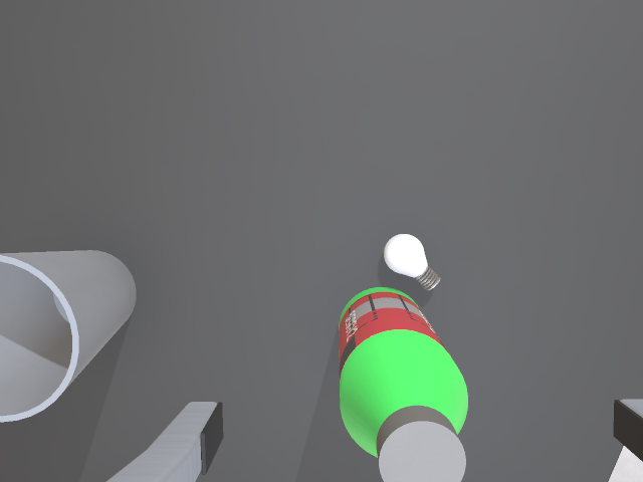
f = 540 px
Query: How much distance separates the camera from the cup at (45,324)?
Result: It's about 33.7 cm away.
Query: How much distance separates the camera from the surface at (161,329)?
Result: It's about 35.8 cm away.
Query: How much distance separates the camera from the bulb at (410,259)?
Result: It's about 32.4 cm away.
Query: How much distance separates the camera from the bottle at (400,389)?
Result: It's about 21.2 cm away.
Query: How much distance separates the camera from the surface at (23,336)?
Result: It's about 31.7 cm away.
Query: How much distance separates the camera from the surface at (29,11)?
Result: It's about 33.7 cm away.
